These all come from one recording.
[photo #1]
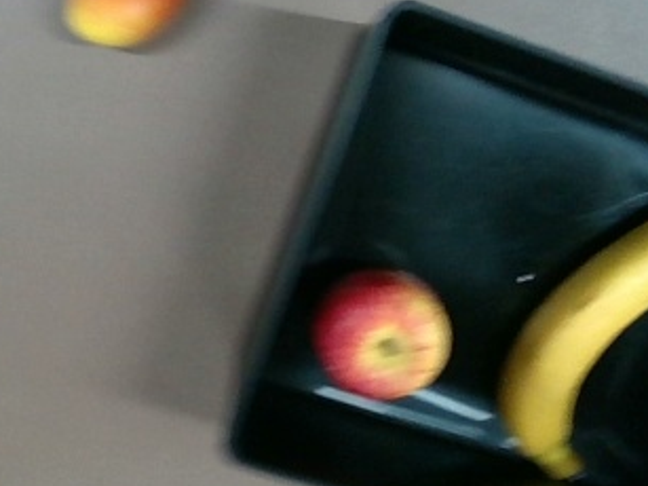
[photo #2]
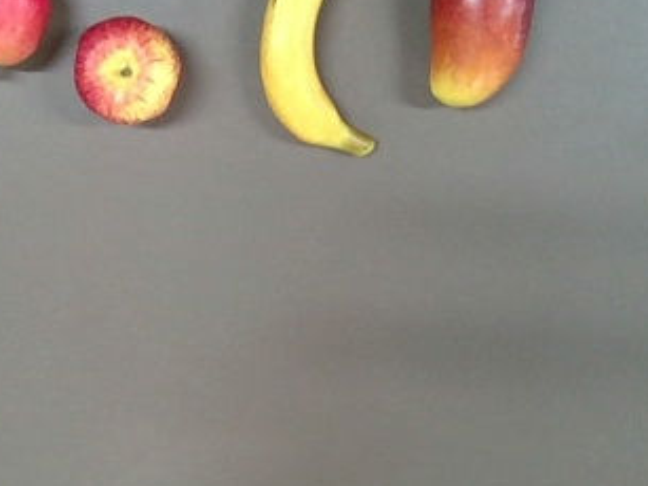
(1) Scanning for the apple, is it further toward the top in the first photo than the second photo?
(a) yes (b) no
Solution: b
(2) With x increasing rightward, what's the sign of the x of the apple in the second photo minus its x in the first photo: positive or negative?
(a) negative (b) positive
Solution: a
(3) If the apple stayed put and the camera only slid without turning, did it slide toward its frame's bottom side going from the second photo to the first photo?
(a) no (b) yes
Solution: a
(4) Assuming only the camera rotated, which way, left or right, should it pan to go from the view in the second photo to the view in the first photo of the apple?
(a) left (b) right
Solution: a
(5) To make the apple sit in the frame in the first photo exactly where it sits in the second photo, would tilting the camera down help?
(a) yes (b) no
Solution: a
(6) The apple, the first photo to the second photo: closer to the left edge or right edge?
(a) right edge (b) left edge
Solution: b
